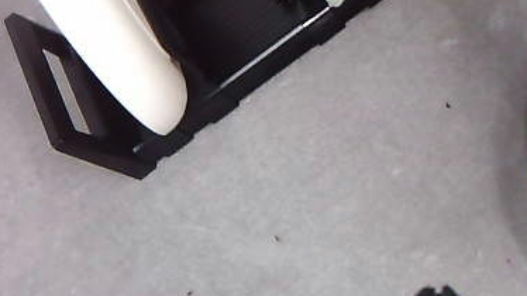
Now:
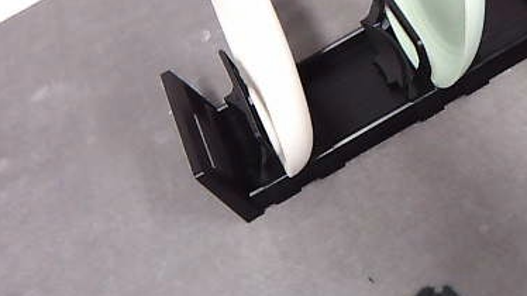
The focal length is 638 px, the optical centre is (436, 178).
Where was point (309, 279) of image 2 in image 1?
[212, 242]
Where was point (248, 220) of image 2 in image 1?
[139, 178]
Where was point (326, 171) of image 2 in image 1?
[216, 114]
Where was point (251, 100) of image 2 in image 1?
hidden
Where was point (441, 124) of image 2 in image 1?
[344, 46]
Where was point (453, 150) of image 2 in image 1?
[357, 78]
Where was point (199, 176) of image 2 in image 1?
[57, 147]
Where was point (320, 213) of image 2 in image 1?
[217, 164]
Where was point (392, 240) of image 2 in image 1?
[297, 191]
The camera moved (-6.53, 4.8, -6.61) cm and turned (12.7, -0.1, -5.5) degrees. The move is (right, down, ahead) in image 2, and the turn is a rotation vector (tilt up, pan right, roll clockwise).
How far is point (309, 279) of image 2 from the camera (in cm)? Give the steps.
Match in image 1: (212, 242)
Lens distortion: small
With the camera's turn undone = (212, 242) rotated by (-12.7, 0.1, 5.5) degrees = (191, 367)
Shift in x = 191 - 309 = -118 px
Pixels from centre = 191 - 436 = -245 px
Depth = (focal length * move right - pixels from centre * move ahead) / shift = (638 * (-6.53) - (-245) * (-6.61)) / (-118) = (-4166.14 - 1619.45) / (-118) = -5785.59 / (-118) = 49.0 cm
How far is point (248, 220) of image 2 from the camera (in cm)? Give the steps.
Match in image 1: (139, 178)
Lens distortion: small
With the camera's turn undone = (139, 178) rotated by (-12.7, 0.1, 5.5) degrees = (129, 292)
Shift in x = 129 - 248 = -119 px
Pixels from centre = 129 - 436 = -307 px
Depth = (focal length * move right - pixels from centre * move ahead) / shift = (638 * (-6.53) - (-307) * (-6.61)) / (-119) = (-4166.14 - 2029.27) / (-119) = -6195.41 / (-119) = 52.1 cm
